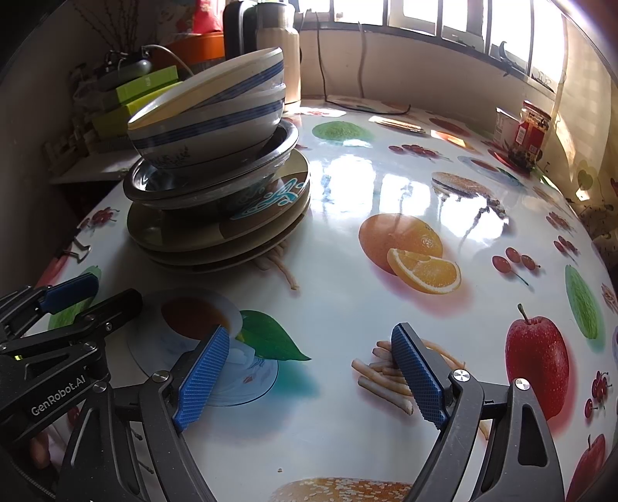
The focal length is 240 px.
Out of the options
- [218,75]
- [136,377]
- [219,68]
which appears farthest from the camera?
[219,68]

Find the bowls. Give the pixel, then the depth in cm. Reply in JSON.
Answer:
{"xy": [208, 119], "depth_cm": 9.2}

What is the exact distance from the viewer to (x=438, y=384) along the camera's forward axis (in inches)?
2.60

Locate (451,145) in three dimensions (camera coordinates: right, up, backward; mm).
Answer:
(231, 189, -299)

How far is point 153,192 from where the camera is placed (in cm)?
10.4

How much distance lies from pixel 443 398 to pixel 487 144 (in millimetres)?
525

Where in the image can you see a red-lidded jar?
(533, 131)

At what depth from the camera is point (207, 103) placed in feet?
0.283

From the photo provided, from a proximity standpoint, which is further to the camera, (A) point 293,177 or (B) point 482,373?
(A) point 293,177

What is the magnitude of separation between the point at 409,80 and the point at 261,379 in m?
0.680

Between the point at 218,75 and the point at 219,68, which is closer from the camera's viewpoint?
the point at 218,75

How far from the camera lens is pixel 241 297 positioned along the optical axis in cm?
13.5

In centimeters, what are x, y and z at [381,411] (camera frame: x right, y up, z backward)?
(3.4, -7.0, -9.2)

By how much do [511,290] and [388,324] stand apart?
110 mm

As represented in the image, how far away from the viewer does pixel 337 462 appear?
7.7cm

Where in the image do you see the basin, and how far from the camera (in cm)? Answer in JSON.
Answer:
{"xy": [216, 181], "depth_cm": 10.4}

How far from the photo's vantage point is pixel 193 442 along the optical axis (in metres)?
0.080

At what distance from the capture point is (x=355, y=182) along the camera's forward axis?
0.686 ft

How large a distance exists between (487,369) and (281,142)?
19.0 cm

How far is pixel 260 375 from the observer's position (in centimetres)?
10.6
